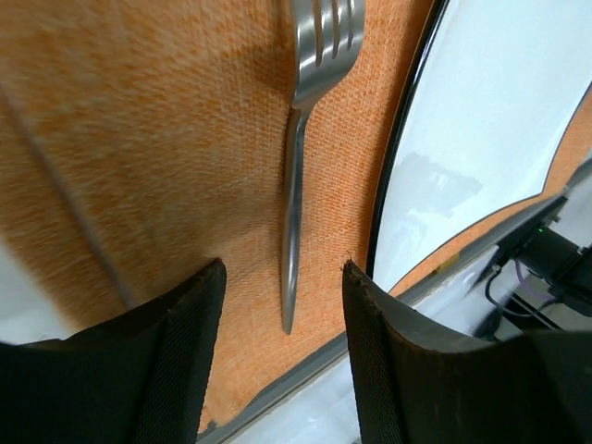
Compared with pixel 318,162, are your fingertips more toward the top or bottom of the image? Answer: Bottom
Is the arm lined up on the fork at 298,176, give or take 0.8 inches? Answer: Nope
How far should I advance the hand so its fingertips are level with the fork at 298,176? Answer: Approximately 0.6 inches
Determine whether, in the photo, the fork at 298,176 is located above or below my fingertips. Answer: Above
